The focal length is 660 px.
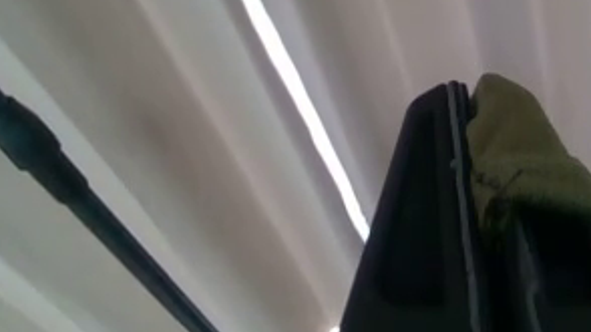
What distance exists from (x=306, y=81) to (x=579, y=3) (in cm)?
32.8

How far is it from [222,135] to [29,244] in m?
0.260

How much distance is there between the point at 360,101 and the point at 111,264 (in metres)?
0.422

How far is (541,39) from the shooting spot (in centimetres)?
76.0

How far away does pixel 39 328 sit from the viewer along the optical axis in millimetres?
1083

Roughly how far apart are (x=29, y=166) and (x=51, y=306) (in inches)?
19.00

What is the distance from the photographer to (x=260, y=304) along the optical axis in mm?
1057

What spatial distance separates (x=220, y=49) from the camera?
0.682m

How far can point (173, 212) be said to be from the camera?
2.801 feet

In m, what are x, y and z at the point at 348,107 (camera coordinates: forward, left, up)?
(0.760, -0.064, 0.068)

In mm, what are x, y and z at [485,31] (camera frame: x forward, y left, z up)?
(709, -212, 151)

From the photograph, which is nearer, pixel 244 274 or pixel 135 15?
pixel 135 15

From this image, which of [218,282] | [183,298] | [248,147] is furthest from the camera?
[218,282]

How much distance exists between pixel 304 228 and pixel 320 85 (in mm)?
285

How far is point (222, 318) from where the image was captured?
1.014m

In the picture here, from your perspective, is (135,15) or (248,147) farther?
(248,147)

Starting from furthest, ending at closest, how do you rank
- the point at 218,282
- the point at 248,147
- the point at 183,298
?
the point at 218,282 → the point at 248,147 → the point at 183,298

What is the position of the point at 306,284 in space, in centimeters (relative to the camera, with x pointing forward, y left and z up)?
(110.0, -2.3, -19.2)

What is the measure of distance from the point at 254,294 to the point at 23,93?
48.9 centimetres

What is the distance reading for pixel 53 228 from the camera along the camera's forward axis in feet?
2.854

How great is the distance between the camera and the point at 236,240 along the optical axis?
0.955m

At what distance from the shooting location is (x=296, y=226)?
3.131ft
